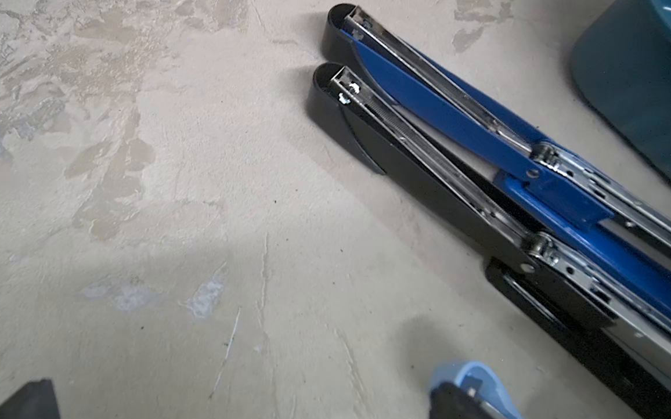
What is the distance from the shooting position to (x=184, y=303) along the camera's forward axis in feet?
0.606

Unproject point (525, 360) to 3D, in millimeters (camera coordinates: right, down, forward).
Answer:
(92, 71, 236)

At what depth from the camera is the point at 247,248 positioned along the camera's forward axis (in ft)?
0.669

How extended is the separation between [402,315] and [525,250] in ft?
0.223

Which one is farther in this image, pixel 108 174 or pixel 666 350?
pixel 666 350

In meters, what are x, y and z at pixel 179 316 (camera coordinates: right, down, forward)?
(-0.077, 0.049, 0.182)

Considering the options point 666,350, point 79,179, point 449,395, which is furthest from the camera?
point 666,350

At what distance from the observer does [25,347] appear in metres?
0.155

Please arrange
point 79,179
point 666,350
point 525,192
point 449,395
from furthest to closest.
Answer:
point 525,192, point 666,350, point 79,179, point 449,395

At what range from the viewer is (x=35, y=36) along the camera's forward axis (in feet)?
0.655

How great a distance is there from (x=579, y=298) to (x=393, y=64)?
14.5 cm

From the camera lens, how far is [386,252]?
0.230 meters

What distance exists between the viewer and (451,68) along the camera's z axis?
0.292 metres

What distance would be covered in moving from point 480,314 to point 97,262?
7.96 inches

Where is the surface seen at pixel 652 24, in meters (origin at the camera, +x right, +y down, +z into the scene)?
(0.171, -0.098, 0.263)

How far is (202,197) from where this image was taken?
0.670 ft

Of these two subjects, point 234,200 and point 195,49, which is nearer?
point 234,200

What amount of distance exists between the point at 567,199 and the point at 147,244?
22.9 centimetres

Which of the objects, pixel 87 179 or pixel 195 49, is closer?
pixel 87 179

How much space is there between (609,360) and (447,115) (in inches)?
5.51

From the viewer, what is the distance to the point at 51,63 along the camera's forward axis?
0.650 ft

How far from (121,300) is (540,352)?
21.7 centimetres

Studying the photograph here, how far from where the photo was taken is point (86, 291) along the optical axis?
17.0 cm
